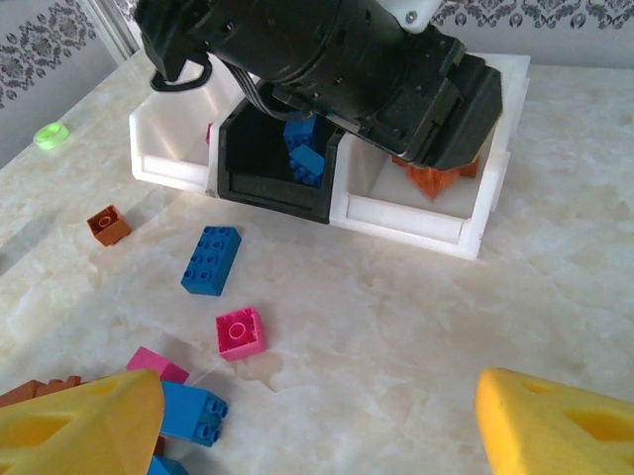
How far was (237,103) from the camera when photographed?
0.38m

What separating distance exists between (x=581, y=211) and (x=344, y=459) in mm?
270

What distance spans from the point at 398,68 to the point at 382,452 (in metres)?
0.23

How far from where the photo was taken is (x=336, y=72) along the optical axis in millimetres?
170

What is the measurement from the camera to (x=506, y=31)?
438 mm

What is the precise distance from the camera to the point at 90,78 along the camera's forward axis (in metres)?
0.70

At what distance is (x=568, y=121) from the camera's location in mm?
380

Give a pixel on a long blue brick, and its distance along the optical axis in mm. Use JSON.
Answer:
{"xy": [210, 259], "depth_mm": 346}

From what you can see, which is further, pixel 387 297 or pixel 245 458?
pixel 387 297

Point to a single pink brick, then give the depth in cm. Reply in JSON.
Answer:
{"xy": [240, 333], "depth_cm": 30.4}

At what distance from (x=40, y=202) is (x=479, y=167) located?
51.7 cm

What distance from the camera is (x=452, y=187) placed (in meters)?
0.36

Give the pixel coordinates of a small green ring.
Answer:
[50,134]

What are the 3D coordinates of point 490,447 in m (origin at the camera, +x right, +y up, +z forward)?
(0.039, -0.047, 0.087)

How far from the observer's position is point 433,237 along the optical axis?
295 mm

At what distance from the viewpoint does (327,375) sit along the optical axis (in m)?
0.28

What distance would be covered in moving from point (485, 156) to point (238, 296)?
25.6 cm

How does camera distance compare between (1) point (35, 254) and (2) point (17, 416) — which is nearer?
(2) point (17, 416)

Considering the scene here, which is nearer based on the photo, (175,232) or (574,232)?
(574,232)

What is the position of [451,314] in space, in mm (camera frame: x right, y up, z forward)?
(101, -55, 292)
